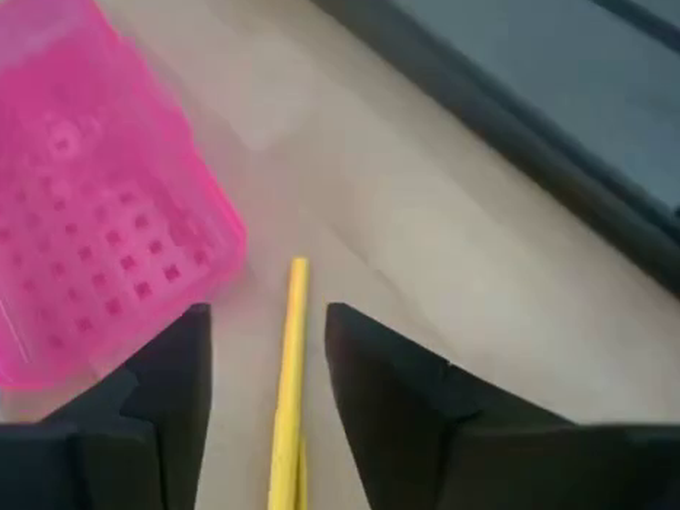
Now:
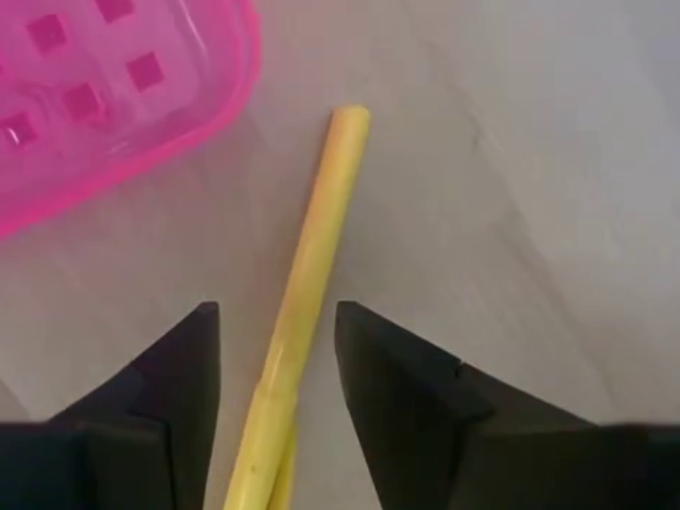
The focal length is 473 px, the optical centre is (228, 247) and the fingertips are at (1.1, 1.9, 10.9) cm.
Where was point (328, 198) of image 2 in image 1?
[296, 300]
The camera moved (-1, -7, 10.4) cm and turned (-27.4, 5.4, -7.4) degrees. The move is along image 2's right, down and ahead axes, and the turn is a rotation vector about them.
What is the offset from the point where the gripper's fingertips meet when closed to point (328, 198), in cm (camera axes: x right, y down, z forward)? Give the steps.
Match in image 1: (296, 300)
Lens distortion: small
Corrected for the turn = (296, 300) rotated by (27.4, -5.4, 7.4) degrees = (261, 73)
Shift in y = 73 - 198 = -125 px
Pixels from centre = 73 - 247 = -174 px
Depth = (focal length × move down - pixels from centre × move ahead) / shift = (473 × (-7) - (-174) × 10.4) / (-125) = (-3311 - (-1809.6)) / (-125) = -1501.4 / (-125) = 12.0 cm
Right of the camera = (x - centre x) × depth / focal length = (328 - 228) × 12.0 / 473 = 2.5 cm
Down from the camera = (y - centre y) × depth / focal length = (198 - 247) × 12.0 / 473 = -1.2 cm
Offset = (right, down, depth) - fingertips = (2.5, -1.2, 12.0) - (1.1, 1.9, 10.9) = (1.4, -3.1, 1.1) cm
Is that point where the fingertips would close? no
